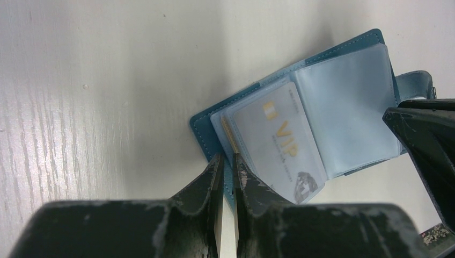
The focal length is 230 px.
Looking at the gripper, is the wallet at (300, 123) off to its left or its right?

That's right.

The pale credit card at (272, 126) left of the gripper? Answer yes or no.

No

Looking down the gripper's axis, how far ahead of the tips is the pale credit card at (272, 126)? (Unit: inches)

The pale credit card at (272, 126) is 0.9 in ahead.

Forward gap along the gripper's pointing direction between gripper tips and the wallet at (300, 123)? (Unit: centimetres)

The wallet at (300, 123): 3.1 cm.

